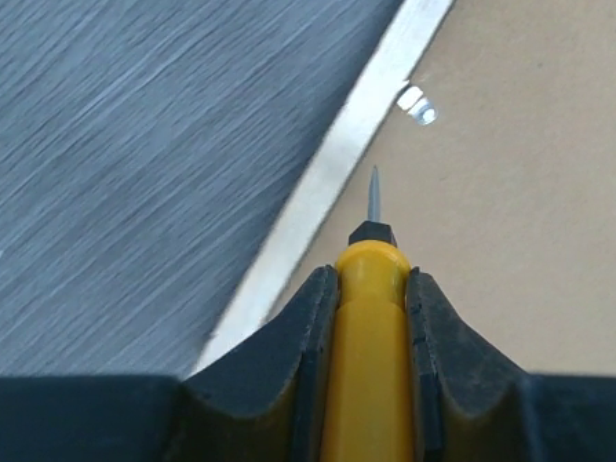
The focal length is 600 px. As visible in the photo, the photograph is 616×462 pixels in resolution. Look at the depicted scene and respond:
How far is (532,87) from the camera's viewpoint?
22.1 cm

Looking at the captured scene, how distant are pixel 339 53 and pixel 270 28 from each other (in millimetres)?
28

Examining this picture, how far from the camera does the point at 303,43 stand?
233 millimetres

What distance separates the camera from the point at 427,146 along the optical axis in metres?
0.230

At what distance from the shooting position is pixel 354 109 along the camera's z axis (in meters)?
0.229

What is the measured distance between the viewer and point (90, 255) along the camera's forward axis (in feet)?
0.847

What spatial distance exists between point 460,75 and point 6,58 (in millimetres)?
177

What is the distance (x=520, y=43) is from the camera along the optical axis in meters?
0.218

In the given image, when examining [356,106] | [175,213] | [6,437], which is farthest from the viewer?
[175,213]

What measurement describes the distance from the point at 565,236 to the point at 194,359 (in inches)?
6.49

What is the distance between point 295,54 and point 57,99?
0.314ft

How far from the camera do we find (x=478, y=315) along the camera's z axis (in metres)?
0.243

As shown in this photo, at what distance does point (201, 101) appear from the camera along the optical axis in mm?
241

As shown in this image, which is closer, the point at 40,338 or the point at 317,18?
the point at 317,18

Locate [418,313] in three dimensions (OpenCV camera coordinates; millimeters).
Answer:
(20, 15, 107)

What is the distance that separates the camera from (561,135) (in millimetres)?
224

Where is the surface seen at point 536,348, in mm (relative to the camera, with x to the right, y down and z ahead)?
(97, 50, 244)

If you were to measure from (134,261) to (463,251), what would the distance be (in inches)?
5.36

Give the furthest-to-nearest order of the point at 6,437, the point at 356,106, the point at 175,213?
the point at 175,213 > the point at 356,106 > the point at 6,437

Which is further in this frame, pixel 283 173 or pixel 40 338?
pixel 40 338

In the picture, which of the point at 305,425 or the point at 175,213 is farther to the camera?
the point at 175,213

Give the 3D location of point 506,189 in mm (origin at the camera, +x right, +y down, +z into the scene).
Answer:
(80, -17, 231)

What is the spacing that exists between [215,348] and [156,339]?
0.087 ft
